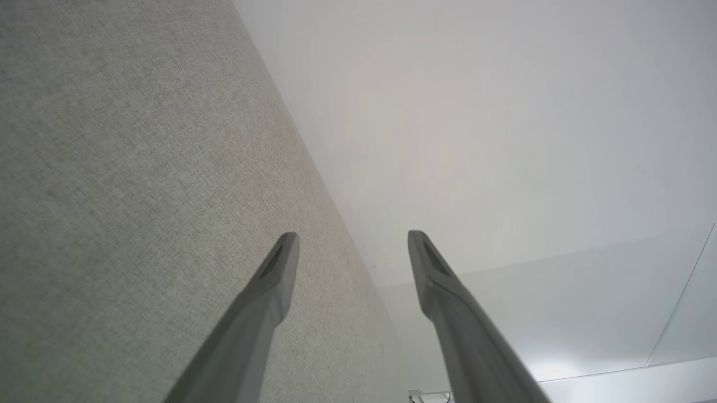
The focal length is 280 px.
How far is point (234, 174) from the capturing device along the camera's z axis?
0.644 feet

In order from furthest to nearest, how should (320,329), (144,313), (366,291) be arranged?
(366,291) → (320,329) → (144,313)

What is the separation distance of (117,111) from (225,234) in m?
0.087

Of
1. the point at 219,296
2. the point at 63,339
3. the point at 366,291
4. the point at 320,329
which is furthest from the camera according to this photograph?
the point at 366,291

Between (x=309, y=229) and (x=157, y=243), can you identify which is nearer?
(x=157, y=243)

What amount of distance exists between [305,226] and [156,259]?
138 mm

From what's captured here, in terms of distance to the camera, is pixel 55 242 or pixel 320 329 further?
pixel 320 329

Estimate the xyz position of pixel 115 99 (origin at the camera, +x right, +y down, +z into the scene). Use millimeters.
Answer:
(-121, -47, 133)

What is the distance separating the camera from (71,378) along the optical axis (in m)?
0.096

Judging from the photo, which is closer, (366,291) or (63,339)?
(63,339)

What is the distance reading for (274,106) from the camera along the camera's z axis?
27.7 cm

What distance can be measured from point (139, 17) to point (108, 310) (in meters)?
0.163

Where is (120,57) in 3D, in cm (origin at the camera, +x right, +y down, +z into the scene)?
(-12.6, -7.2, 14.0)

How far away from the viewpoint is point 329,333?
0.252 meters

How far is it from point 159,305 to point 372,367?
0.863ft

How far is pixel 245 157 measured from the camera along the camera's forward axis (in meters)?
0.212

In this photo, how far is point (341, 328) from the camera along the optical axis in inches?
10.75

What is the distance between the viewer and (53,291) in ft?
0.320

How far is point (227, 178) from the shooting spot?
18.9cm

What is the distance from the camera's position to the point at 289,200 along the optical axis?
0.248 meters

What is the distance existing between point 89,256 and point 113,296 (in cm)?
2.0

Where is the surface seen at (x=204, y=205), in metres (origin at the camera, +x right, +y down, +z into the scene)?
(-0.093, 0.007, 0.166)

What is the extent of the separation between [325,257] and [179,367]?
0.161 meters
